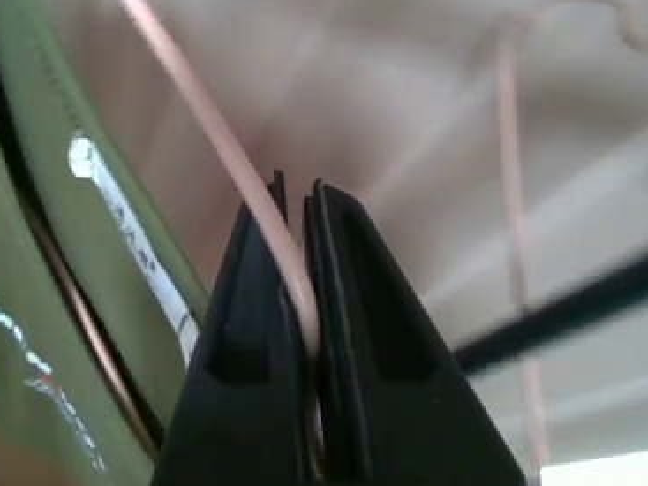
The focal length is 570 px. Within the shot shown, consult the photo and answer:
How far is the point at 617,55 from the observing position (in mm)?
439

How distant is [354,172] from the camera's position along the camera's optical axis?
1.911 ft

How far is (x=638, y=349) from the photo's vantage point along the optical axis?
0.816 metres

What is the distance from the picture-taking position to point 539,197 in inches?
22.79

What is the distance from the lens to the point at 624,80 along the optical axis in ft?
1.495

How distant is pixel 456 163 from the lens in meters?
0.552

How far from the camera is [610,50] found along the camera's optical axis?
435 millimetres

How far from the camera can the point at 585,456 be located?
1.145 m

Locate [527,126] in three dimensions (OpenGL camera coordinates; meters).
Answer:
(0.169, 0.098, -0.503)

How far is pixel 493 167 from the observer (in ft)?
1.810
